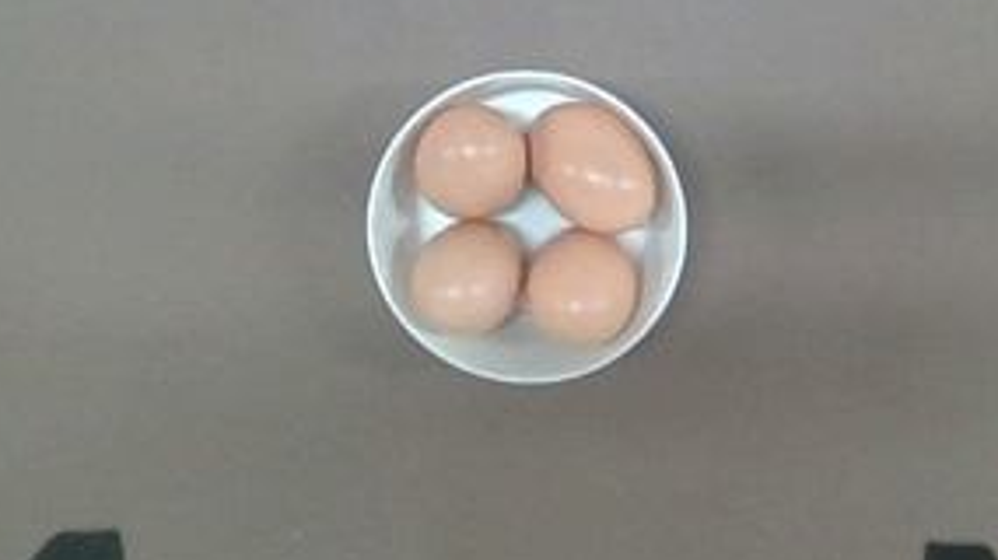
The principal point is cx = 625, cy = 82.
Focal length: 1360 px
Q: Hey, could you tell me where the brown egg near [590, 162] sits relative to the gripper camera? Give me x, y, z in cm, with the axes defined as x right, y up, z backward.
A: (-1.3, -3.0, -50.5)
